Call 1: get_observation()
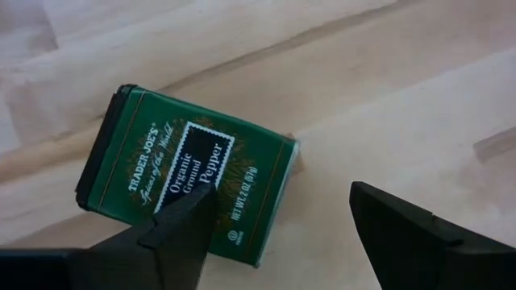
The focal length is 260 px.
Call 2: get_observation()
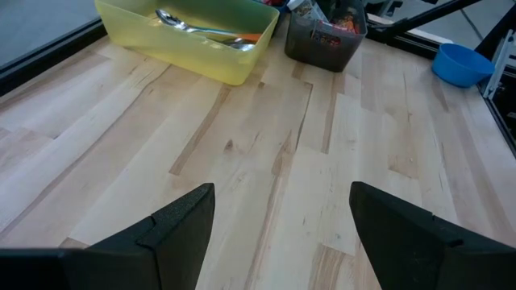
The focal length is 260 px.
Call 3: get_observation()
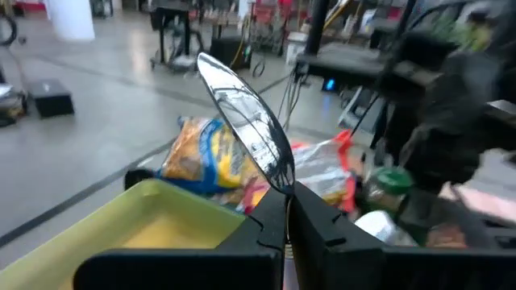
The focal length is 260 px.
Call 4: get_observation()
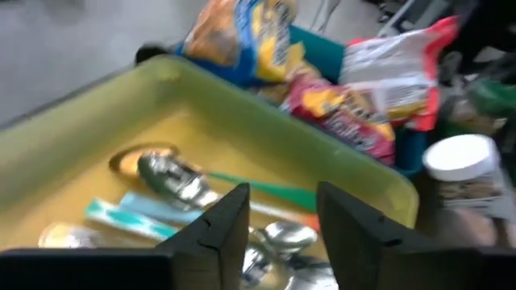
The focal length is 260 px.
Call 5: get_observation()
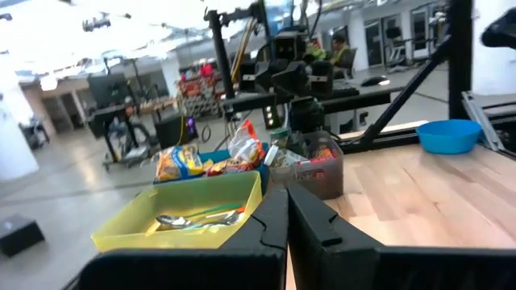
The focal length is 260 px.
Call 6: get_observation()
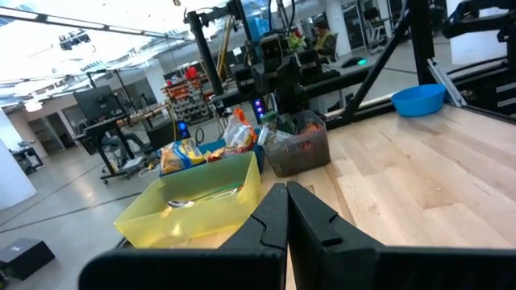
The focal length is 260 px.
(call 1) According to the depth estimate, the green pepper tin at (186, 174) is 0.108 meters from the camera.
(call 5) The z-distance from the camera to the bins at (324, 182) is 0.473 meters.
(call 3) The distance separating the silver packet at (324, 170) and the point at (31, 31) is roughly 6.853 meters.
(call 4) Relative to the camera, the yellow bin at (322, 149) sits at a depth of 0.221 meters.
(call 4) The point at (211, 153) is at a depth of 0.265 meters.
